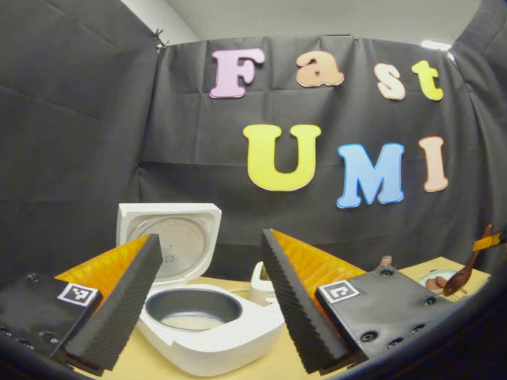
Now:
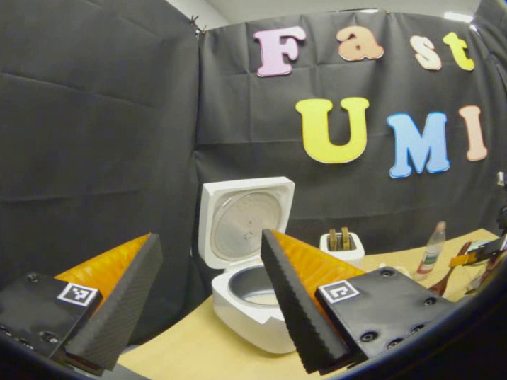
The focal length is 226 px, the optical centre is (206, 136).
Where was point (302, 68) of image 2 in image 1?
[256, 92]
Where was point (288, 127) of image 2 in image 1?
[234, 151]
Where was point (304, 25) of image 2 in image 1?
[265, 47]
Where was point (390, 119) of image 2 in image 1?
[341, 149]
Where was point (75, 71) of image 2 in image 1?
[26, 77]
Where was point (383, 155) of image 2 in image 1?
[331, 185]
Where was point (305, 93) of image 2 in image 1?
[255, 117]
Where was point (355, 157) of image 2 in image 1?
[300, 185]
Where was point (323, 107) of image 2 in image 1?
[271, 134]
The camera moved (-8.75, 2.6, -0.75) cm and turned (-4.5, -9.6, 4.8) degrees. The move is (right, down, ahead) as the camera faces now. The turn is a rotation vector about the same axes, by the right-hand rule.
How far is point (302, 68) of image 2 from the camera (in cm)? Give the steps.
Same point in image 1: (256, 92)
Lens distortion: too large to triangulate
Estimated depth ≈ 105.1 cm
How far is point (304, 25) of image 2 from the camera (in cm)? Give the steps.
Same point in image 1: (265, 47)
Lens distortion: too large to triangulate
Estimated depth ≈ 110.5 cm
